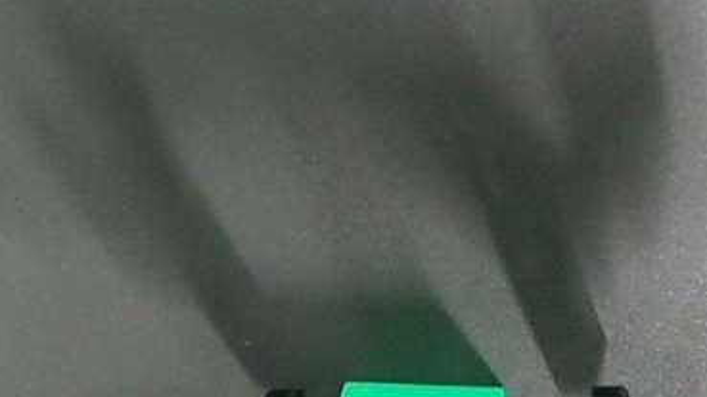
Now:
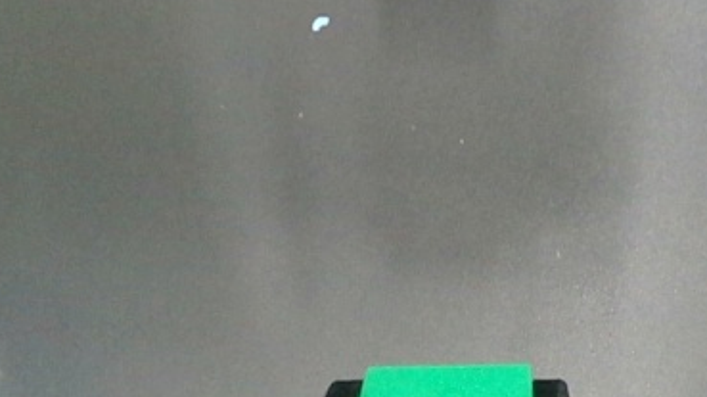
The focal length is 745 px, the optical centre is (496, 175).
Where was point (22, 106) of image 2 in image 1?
out of view
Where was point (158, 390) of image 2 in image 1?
out of view
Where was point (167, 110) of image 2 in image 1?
out of view
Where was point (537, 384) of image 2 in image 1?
on the gripper
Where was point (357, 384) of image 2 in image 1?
on the gripper
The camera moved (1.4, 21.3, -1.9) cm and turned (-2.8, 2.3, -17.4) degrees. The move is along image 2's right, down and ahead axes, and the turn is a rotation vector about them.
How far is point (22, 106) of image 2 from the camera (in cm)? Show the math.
Same point in image 1: out of view, so can't triangulate
Depth by eye ≈ 26.8 cm
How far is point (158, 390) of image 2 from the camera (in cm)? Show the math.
Same point in image 1: out of view, so can't triangulate
Depth by eye ≈ 32.0 cm
